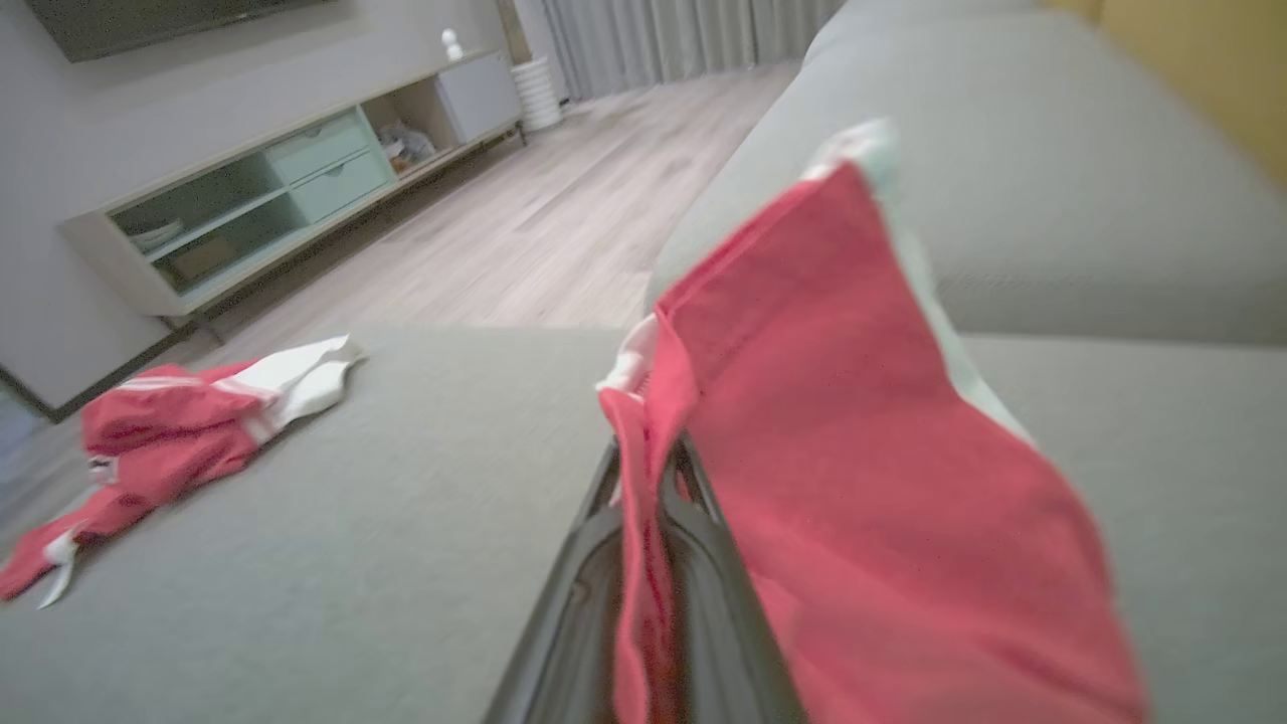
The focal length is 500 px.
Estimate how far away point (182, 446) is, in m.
0.339
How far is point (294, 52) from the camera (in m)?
2.009
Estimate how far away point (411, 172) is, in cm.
222.5
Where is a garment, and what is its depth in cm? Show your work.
Location: (176, 428)
Endpoints: (119, 386), (191, 488)
Span in pixels = sqrt((191 - 119)^2 + (488 - 386)^2) = 125 px
Physical span ≈ 8.8 cm
Depth = focal length * physical span / span in pixels = 500 * 8.8 / 125 = 35.2 cm
